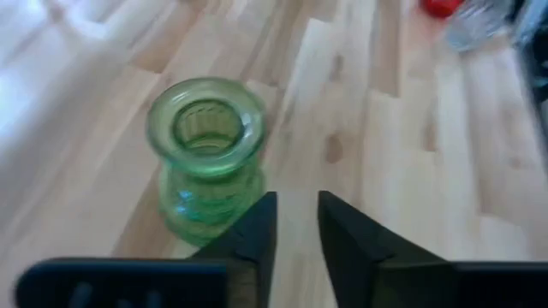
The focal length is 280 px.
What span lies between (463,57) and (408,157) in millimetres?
223

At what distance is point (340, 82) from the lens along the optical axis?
333 mm

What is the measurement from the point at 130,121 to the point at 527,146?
0.452 meters

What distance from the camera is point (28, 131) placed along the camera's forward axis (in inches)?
9.38

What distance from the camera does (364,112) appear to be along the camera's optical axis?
317 mm

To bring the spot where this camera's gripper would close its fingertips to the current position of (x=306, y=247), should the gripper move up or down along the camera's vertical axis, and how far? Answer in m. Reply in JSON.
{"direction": "down", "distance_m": 0.058}

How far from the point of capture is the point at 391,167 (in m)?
0.287

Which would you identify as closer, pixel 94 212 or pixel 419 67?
pixel 94 212

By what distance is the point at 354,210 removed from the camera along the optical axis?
86 mm

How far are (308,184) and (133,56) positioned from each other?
23.1 centimetres

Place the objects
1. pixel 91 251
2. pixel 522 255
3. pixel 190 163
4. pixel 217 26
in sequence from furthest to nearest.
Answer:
pixel 217 26, pixel 522 255, pixel 91 251, pixel 190 163

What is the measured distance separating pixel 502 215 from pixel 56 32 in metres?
0.507

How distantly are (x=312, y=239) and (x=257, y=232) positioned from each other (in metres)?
0.178

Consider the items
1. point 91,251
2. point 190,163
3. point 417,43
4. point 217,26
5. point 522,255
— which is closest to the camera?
point 190,163

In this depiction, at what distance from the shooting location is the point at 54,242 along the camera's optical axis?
0.202m

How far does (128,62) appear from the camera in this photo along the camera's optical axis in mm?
292

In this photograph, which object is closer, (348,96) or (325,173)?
(325,173)

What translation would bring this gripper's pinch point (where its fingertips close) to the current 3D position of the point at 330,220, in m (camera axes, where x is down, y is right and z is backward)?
(0.000, 0.007, 0.026)

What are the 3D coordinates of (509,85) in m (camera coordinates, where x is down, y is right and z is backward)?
(-0.101, 0.333, -0.390)

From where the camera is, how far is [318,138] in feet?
0.946

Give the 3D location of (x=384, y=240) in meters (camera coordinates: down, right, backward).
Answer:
(0.020, 0.026, -0.066)

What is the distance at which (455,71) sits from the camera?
38.3 cm

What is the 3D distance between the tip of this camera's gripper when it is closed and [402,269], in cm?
6.2

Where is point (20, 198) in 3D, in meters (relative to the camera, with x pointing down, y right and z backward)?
(0.033, -0.197, -0.212)

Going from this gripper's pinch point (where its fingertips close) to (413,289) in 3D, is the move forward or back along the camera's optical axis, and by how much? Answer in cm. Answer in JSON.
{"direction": "back", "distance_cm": 6.3}

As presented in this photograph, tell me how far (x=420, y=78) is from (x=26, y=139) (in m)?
0.433

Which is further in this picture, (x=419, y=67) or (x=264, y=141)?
(x=419, y=67)
